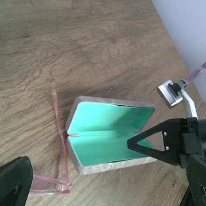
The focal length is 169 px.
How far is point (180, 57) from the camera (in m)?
0.55
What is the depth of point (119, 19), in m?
0.41
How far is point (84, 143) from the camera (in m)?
0.27
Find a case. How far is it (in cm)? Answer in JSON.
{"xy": [107, 129], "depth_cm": 30.5}
